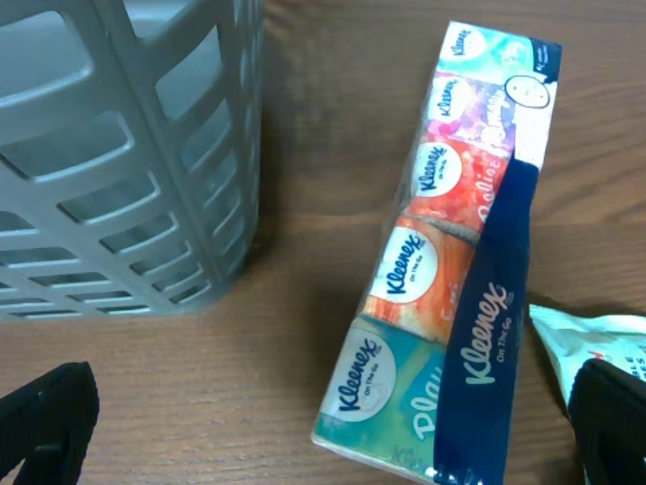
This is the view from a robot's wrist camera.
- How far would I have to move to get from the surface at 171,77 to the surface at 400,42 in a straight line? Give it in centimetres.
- 29.5 centimetres
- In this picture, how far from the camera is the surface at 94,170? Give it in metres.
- 0.098 metres
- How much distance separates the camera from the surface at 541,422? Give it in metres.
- 0.218 metres
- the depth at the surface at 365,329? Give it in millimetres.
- 184 millimetres
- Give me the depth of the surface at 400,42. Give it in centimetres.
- 34.9 centimetres
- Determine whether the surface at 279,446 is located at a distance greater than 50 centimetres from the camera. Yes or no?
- No
